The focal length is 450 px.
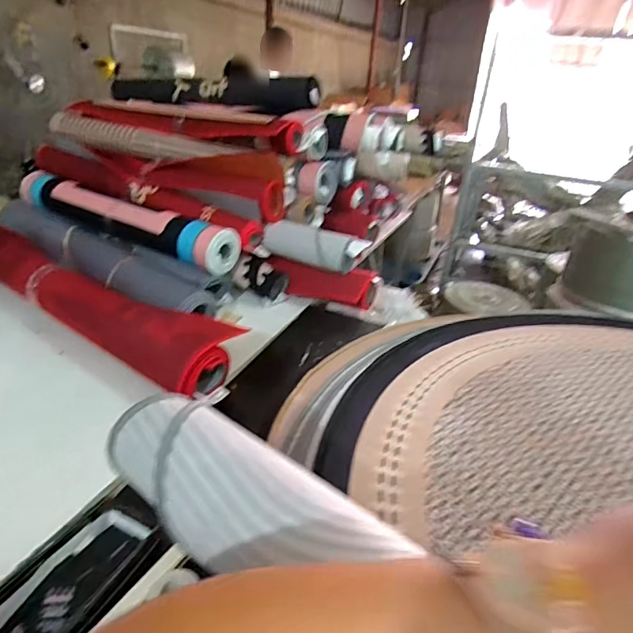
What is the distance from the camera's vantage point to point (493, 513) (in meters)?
0.434

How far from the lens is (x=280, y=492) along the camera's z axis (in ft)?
1.048

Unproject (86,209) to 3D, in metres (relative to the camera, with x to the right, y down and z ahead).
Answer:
(-0.738, -0.345, 1.456)

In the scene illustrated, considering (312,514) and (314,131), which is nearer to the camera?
(312,514)

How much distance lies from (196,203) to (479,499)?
1.248 meters

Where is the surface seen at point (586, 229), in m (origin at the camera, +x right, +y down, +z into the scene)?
(1.003, -0.323, 1.678)

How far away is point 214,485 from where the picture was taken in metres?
0.324

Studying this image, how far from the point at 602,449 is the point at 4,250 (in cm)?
158.0

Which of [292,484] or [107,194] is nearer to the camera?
[292,484]

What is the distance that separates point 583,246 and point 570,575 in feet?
5.860

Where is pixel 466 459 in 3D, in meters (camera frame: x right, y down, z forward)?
(0.164, 0.156, 0.494)

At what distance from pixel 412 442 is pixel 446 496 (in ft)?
0.244

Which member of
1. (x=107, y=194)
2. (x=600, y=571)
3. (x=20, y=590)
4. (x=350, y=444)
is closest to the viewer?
(x=600, y=571)

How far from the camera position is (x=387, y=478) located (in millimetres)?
461

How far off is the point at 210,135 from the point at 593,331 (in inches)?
50.67

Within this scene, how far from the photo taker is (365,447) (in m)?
0.497

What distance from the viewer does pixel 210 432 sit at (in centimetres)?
35.8

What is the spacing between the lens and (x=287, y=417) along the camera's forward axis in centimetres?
65.8

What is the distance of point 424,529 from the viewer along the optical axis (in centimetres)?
41.3

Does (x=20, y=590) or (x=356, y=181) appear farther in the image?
(x=356, y=181)

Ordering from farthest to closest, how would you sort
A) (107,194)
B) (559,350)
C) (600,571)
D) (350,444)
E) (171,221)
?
(107,194) → (171,221) → (559,350) → (350,444) → (600,571)

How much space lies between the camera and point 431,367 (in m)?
0.647

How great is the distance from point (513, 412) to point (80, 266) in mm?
1394
